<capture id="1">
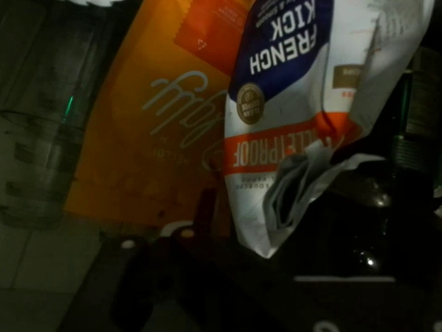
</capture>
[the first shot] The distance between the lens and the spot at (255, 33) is 18.5 centimetres.
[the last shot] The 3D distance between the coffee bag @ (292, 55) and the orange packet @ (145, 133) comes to 10.2 centimetres.
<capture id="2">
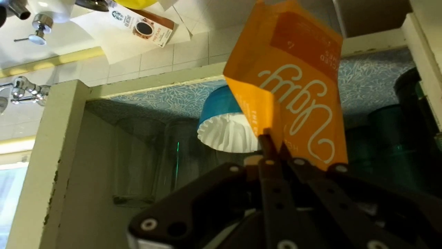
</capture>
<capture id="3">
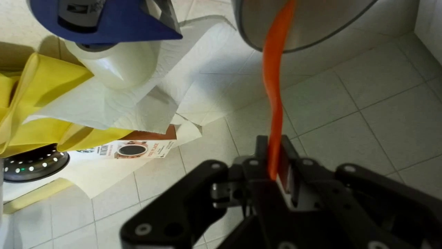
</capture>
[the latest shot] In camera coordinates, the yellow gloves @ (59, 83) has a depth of 23.0 centimetres.
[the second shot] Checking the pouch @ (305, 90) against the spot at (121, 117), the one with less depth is the pouch @ (305, 90).
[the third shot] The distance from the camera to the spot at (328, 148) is 42.1 centimetres.
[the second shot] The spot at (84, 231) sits 33.4 centimetres from the camera.
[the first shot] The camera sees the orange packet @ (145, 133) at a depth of 21.2 centimetres.
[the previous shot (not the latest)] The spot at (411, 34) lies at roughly 25.3 centimetres from the camera.
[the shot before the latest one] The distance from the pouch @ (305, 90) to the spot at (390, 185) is 8.6 centimetres.
